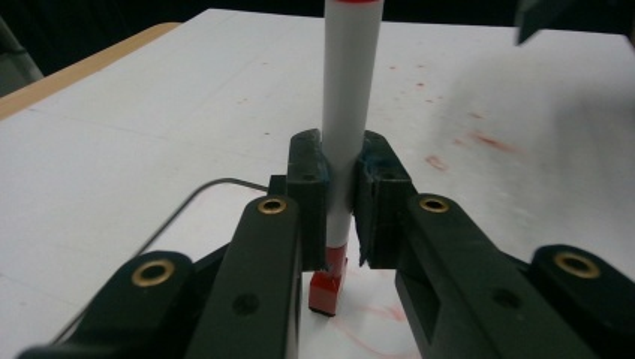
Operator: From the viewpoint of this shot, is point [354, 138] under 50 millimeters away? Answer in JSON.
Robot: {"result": false}
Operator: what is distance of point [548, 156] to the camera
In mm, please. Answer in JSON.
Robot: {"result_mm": 204}
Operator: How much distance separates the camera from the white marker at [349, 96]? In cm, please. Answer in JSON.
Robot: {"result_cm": 8}
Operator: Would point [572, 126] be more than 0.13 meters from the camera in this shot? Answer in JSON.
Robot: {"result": true}
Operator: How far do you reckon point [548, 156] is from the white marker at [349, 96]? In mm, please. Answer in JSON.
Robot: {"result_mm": 185}
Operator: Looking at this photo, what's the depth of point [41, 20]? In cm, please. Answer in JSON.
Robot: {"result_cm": 140}
